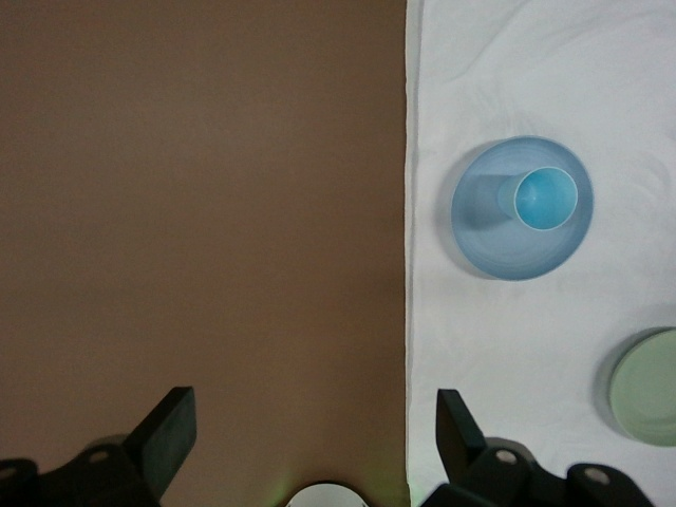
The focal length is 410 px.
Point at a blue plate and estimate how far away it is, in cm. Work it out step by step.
Pixel: (505, 248)
Opposite edges: (469, 260), (575, 155)
Size in the image = √((575 − 469)² + (260 − 155)²) = 149 px
Physical size ≈ 20.0 cm
Distance from the camera = focal length × physical size ÷ size in the image = 410 × 20.0 ÷ 149 = 55.0 cm
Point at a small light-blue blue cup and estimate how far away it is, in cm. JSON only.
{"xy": [539, 198], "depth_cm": 54.2}
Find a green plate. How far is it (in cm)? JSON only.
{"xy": [644, 377], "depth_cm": 62.8}
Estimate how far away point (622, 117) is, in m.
0.551
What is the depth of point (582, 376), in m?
0.635
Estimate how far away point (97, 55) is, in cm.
53.5
